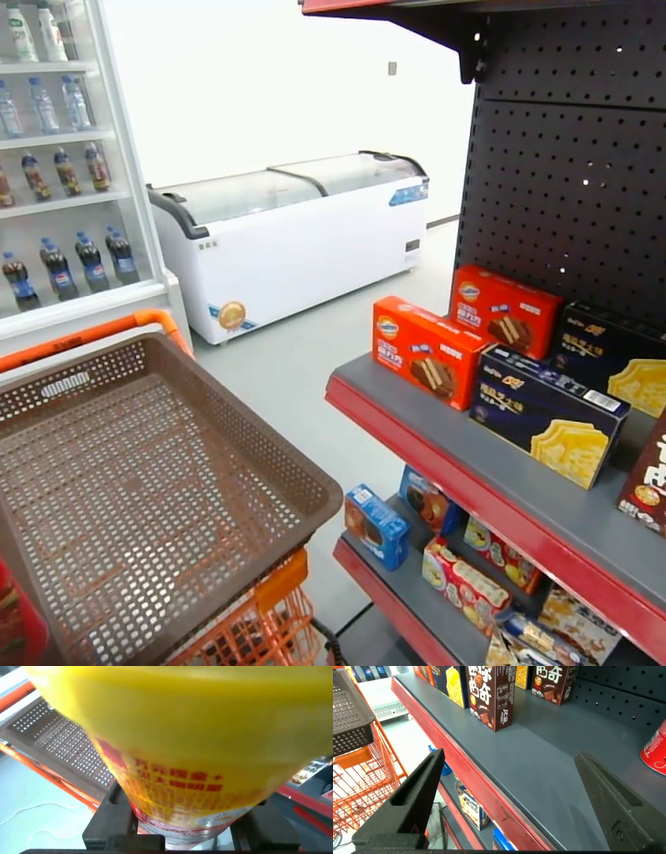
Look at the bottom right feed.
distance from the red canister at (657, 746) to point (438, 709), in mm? 417 millimeters
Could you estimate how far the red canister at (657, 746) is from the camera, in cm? 26.0 centimeters
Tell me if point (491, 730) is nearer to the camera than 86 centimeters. yes
